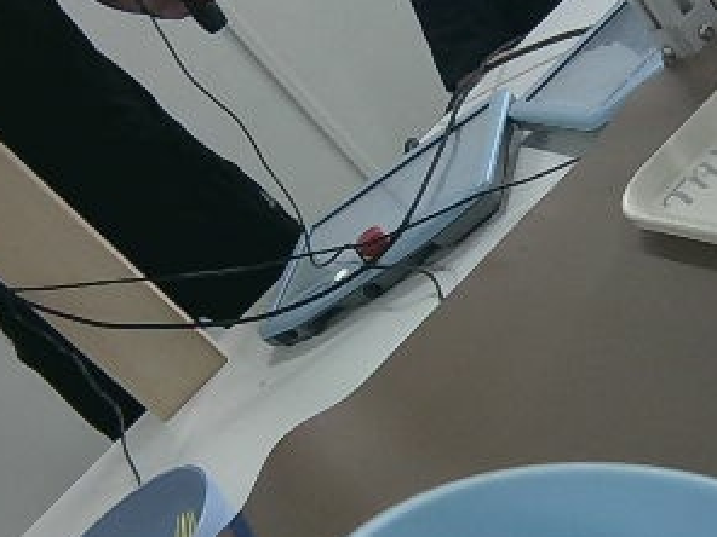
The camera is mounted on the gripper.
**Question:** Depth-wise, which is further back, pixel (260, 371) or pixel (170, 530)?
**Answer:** pixel (260, 371)

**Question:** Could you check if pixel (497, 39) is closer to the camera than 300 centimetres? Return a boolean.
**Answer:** true

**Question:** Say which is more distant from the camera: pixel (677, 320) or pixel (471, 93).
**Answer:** pixel (471, 93)

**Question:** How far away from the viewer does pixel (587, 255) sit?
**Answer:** about 55.2 centimetres

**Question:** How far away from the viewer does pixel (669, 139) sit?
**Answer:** about 54.8 centimetres

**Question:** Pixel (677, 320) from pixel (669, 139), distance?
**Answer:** about 13.3 centimetres

